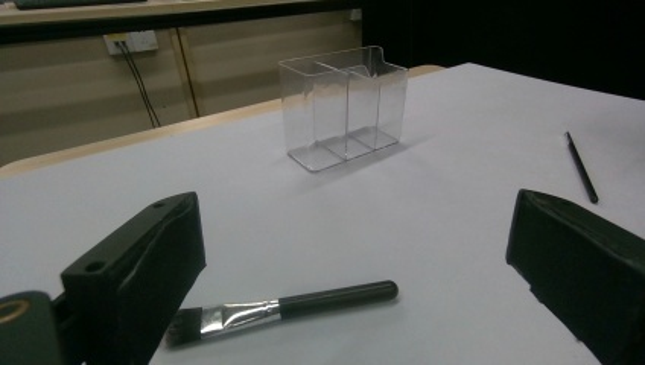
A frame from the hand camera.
Prompt: What's the depth of the flat brush at (282, 311) in this frame (millimetres)?
Response: 197 millimeters.

Prompt: Tell me the distance from the viewpoint to pixel (438, 227). Measure in millimetres.
Response: 266 millimeters.

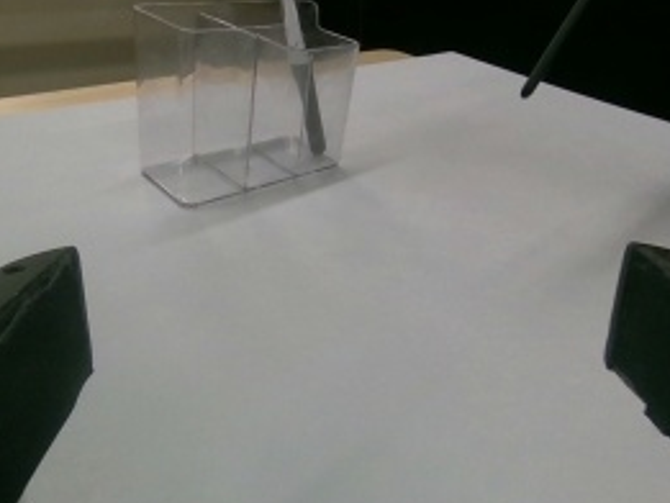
Prompt: What's the depth of the organizer at (242, 98) in this frame (millimetres)?
Response: 300 millimeters.

Prompt: Tell me the distance from the viewpoint to pixel (414, 29). Measure in millimetres.
Response: 1400 millimeters.

